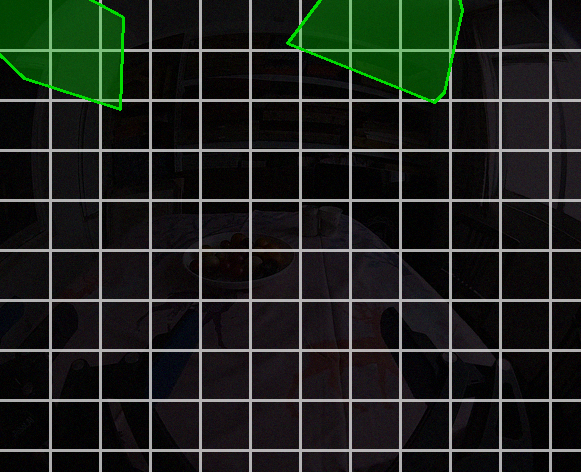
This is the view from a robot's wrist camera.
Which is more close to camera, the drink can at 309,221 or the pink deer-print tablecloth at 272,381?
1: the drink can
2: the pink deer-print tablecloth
2
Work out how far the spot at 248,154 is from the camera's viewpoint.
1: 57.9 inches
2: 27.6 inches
1
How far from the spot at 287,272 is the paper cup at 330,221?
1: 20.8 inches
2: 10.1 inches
2
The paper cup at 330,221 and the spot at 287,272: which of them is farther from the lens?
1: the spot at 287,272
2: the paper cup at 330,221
2
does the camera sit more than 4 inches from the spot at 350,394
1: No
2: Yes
2
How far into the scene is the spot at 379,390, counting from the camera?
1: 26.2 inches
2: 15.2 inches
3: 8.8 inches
3
